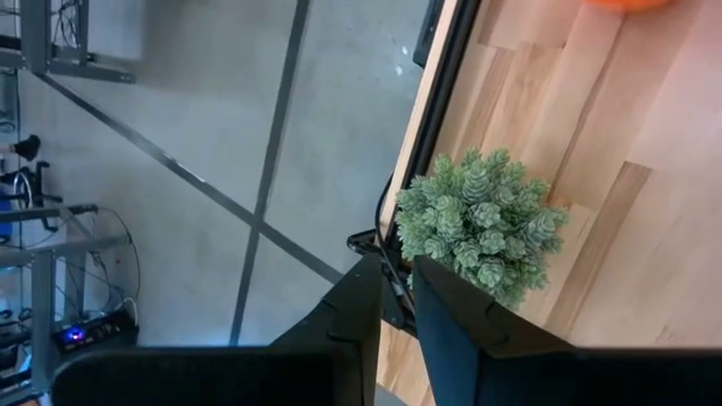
Operator: What distance is the point at (65, 197) from the camera at (m)? Digits only.
Robot: 3.43
Operator: Which has the lower depth value, the point at (96, 195) or the point at (290, 54)?
Robot: point at (290, 54)
Operator: I need to know which is nearer the camera, the point at (149, 90) or the point at (21, 169).
Robot: point at (149, 90)
Operator: Can you measure the point at (21, 169) to the point at (290, 54) (m)? Digits only.
Robot: 3.53
Operator: What's the distance to the point at (207, 281) from the camera position (m)? Digits only.
Robot: 2.30
